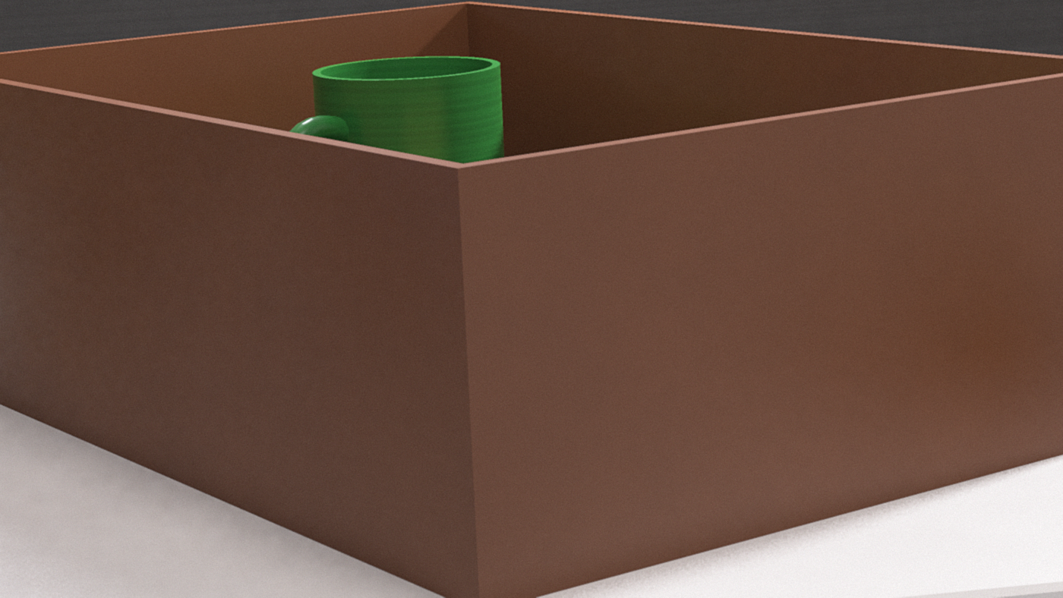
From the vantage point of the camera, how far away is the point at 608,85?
40.24 inches

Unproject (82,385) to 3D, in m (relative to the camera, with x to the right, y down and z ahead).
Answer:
(-0.153, 0.029, 0.866)

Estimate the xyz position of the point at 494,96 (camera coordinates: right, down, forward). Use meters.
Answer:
(-0.014, -0.078, 0.980)

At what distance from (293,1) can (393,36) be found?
0.29 m

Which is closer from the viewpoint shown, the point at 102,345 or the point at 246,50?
the point at 102,345

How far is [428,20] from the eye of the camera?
108.7cm

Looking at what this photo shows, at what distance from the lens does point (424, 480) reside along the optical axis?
27.21 inches

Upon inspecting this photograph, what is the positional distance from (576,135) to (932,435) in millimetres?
316

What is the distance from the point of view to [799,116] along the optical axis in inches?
28.27

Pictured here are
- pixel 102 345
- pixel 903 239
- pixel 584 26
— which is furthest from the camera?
pixel 584 26

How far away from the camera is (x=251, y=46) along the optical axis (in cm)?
103.9

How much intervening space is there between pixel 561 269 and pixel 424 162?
0.05m

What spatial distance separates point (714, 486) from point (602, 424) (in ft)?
0.15

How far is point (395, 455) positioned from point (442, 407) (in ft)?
0.10

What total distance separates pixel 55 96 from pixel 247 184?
0.13m

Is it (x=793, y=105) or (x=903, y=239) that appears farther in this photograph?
(x=793, y=105)

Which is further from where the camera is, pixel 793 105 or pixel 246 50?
pixel 246 50

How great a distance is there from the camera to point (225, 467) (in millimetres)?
787

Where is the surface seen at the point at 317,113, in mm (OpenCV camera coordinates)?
(-83, -72, 983)

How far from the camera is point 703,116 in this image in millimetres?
976

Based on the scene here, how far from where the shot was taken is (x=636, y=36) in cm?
100.2

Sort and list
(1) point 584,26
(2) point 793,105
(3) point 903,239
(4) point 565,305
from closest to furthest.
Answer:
(4) point 565,305 → (3) point 903,239 → (2) point 793,105 → (1) point 584,26

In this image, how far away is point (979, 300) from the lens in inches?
30.34
